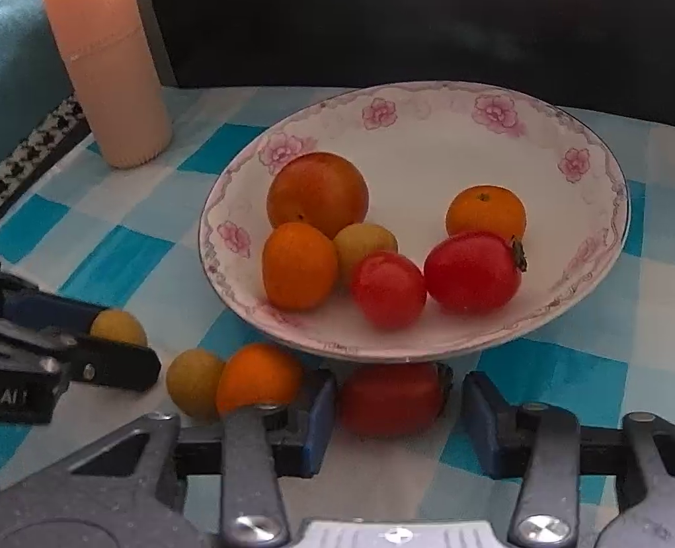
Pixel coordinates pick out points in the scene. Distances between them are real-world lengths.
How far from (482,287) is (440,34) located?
0.185 meters

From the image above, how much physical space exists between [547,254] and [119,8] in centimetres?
28.1

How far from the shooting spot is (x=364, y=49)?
0.997ft

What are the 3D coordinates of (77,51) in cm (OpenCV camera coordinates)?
(-16.9, -13.7, 25.8)

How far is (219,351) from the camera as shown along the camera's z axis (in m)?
0.204

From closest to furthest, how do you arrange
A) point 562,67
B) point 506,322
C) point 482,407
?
point 482,407 → point 506,322 → point 562,67

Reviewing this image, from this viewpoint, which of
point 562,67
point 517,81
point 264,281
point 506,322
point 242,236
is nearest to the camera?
point 506,322

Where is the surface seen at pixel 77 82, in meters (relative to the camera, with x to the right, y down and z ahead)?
(-0.177, -0.124, 0.277)

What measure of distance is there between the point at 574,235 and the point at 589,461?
124 millimetres

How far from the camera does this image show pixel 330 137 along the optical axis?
267mm

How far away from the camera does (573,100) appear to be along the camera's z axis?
0.848ft

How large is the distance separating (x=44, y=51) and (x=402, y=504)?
386 mm

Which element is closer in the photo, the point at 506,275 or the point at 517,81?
the point at 506,275

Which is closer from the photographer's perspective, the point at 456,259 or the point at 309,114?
the point at 456,259

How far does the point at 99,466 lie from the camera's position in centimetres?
7.4

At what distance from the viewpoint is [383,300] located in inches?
6.68

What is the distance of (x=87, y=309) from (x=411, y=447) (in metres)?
0.149

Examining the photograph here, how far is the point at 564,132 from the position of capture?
0.705 feet

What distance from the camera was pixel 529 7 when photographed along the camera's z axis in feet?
0.753

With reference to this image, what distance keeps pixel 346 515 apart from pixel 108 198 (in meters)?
0.259

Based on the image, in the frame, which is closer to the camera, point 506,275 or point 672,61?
point 506,275

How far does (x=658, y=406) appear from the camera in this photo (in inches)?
5.65

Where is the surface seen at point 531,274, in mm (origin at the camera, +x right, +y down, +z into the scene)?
(76, 0, 183)
